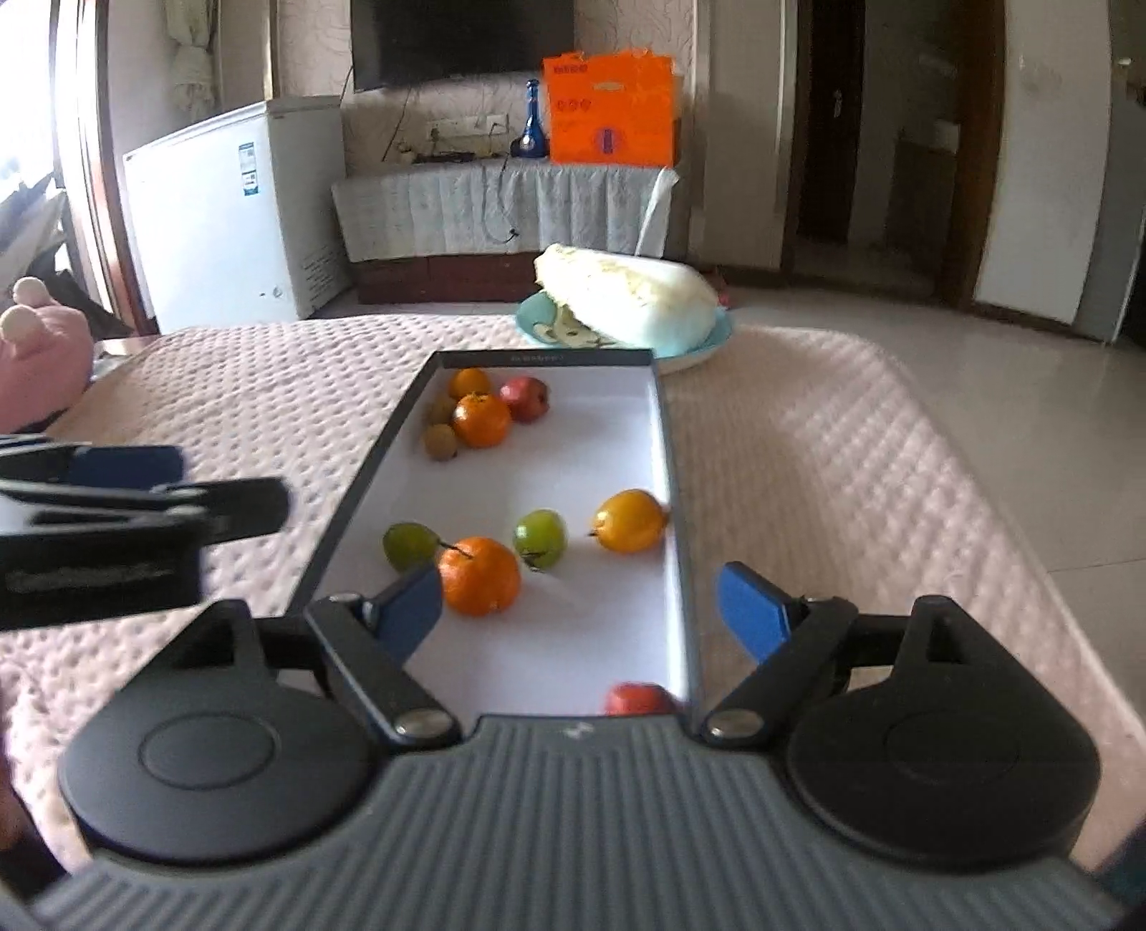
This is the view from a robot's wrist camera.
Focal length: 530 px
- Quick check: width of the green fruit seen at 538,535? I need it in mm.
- The green fruit seen at 538,535: about 27 mm.
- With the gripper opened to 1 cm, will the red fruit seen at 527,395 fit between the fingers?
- No.
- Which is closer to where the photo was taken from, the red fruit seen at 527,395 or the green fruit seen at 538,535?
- The green fruit is in front.
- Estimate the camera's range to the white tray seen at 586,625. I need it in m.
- About 0.249 m from the camera.
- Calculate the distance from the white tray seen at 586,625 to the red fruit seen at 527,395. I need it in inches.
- My estimate is 7.2 in.
